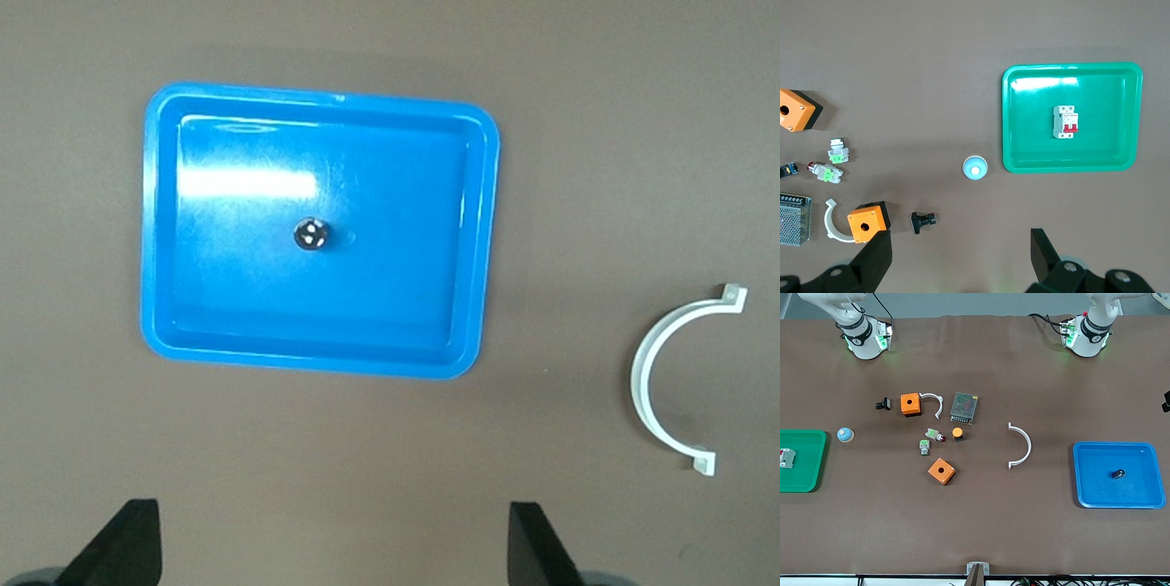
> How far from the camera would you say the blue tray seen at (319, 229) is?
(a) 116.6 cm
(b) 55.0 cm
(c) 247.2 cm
b
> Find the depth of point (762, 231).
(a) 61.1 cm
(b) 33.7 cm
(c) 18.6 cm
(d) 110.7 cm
a
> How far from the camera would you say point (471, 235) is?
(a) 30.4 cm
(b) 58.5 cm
b
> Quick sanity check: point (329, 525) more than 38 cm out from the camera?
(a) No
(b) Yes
b
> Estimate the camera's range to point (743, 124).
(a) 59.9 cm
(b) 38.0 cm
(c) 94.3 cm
a
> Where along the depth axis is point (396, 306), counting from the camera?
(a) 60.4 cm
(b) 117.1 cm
a
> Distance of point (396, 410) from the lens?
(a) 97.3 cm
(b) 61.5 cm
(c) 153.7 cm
b
